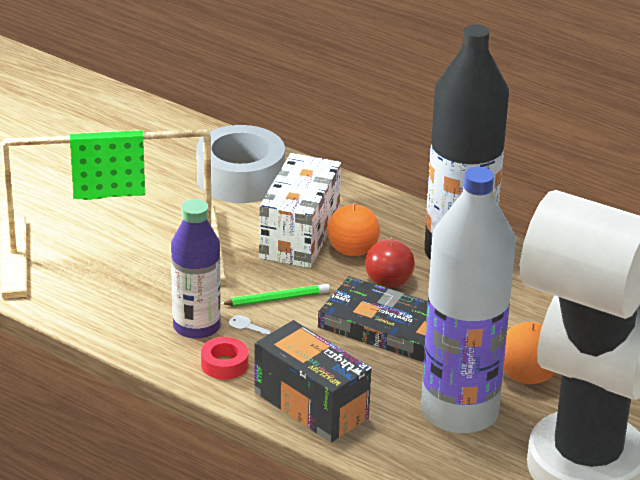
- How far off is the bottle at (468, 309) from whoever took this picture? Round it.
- 7 ft
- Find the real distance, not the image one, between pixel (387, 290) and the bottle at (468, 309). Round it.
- 1 ft
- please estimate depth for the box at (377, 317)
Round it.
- 7 ft
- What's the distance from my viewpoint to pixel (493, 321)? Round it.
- 7 ft
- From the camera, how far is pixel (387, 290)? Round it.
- 8 ft
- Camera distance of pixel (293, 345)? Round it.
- 7 ft
